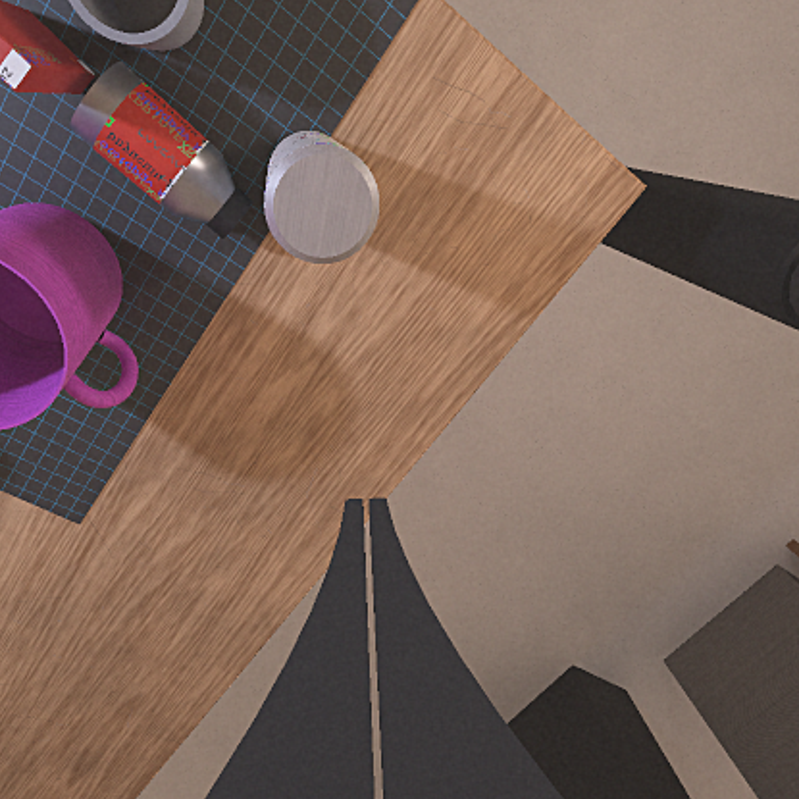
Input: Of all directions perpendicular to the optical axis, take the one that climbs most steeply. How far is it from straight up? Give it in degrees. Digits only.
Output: 61
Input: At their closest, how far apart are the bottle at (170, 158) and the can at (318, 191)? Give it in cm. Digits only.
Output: 1
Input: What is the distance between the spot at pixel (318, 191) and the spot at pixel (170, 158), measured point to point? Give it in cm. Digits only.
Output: 12
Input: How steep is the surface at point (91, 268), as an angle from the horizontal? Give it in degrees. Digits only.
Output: 89
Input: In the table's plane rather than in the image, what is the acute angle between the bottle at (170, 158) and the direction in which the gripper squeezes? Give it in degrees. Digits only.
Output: 46
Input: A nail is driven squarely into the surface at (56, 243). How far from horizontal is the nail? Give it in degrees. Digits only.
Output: 1
